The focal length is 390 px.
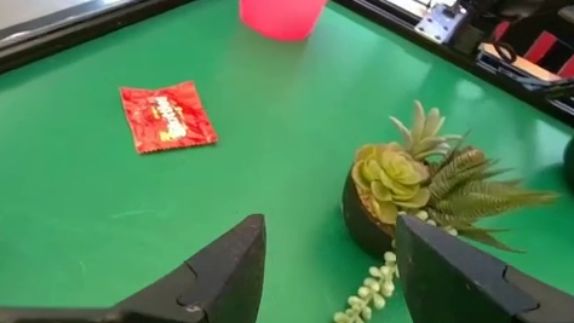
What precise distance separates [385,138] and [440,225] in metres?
0.185

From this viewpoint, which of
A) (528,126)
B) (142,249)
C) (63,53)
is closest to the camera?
(142,249)

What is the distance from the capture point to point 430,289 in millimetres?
82

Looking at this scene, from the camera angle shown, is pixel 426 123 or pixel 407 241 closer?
pixel 407 241

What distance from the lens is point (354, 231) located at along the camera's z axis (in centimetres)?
32.6

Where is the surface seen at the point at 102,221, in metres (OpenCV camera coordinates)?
(-0.139, 0.046, 0.292)

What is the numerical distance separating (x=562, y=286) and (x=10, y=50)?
577mm

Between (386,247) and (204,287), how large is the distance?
25.8 centimetres

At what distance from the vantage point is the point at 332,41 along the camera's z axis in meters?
0.583

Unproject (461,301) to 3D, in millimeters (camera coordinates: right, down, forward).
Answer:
(31, 25, 69)

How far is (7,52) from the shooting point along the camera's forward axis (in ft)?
1.203

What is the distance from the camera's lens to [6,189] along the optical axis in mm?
290

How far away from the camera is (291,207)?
1.152ft

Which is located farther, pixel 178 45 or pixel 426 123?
pixel 178 45

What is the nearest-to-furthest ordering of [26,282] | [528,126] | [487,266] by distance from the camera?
[487,266] < [26,282] < [528,126]

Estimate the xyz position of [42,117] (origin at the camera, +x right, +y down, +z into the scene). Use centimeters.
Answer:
(-21.7, -3.9, 34.4)

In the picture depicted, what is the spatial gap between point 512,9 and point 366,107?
287mm

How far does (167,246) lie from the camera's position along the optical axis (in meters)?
0.293

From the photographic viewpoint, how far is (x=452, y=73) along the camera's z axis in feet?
2.030

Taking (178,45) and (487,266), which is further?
(178,45)

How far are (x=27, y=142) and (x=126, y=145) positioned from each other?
7.8 centimetres

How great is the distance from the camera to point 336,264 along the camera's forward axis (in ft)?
1.061

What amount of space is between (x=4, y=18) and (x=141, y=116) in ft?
6.091
